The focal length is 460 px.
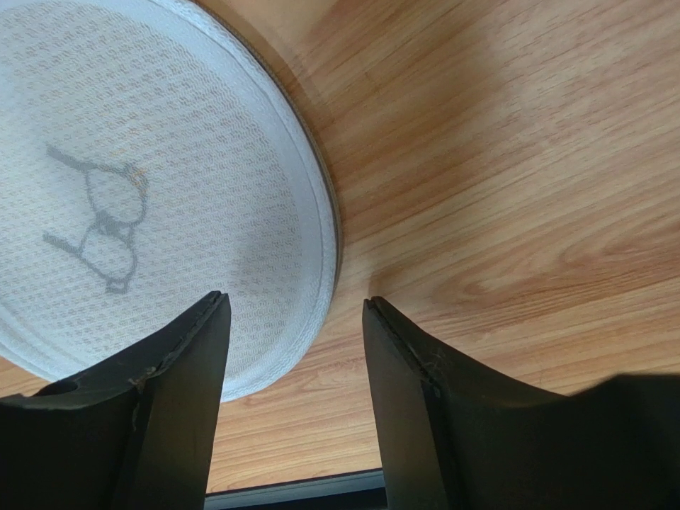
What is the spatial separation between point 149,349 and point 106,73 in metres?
0.09

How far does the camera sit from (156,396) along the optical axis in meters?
0.07

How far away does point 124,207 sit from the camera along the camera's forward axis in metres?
0.15

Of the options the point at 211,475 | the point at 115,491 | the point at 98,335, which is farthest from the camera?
the point at 211,475

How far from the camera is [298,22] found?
4.56 inches

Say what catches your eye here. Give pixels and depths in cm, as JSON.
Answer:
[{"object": "black bra drawing", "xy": [114, 191], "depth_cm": 14.8}]

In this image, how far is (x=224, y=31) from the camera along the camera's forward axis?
0.386 ft

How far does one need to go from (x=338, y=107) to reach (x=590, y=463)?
10.5 centimetres

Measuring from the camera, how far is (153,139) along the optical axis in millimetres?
136

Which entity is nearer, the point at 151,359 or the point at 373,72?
the point at 151,359

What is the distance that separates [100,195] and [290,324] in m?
0.08

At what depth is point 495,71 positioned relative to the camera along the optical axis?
0.12 m

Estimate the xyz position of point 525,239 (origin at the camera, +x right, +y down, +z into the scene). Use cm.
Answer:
(5.3, -0.4, 13.7)

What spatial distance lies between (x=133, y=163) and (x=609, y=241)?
0.471ft

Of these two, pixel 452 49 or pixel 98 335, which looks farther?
pixel 98 335

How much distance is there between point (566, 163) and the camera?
124mm

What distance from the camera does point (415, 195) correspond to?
0.443 ft

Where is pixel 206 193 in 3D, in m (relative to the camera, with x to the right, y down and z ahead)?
(-0.043, -0.020, 0.143)
